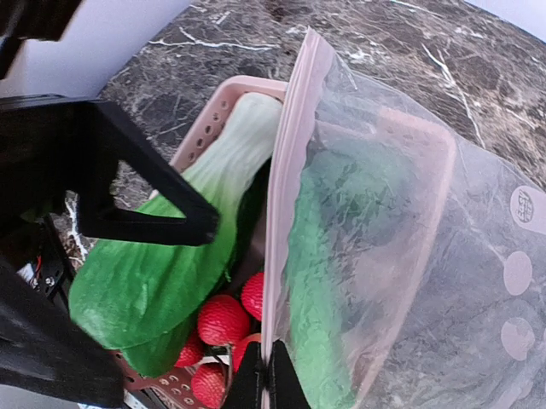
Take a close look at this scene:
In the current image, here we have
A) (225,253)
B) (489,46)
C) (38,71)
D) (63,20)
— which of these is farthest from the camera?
(38,71)

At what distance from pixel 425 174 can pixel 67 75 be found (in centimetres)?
60.4

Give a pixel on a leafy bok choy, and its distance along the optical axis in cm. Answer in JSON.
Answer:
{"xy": [162, 282], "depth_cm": 16.7}

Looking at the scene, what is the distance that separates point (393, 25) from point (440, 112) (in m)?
0.167

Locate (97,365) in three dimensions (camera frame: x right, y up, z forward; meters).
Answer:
(-0.029, -0.028, 0.040)

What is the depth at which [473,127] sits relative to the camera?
257 mm

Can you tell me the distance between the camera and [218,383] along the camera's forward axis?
182mm

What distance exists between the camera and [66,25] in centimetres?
7.1

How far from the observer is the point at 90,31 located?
0.420 meters

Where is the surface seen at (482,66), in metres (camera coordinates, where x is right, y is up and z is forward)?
(0.281, 0.180, 0.276)

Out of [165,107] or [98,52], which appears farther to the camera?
[98,52]

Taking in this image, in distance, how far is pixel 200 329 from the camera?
182 millimetres

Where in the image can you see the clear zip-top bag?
(419, 256)

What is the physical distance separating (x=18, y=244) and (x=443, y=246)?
0.873ft

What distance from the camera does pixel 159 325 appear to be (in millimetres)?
160

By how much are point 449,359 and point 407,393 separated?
4.4 cm

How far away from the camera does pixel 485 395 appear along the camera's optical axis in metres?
0.162

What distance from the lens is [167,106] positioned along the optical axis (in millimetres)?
391

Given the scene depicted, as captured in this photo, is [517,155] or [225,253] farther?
[517,155]
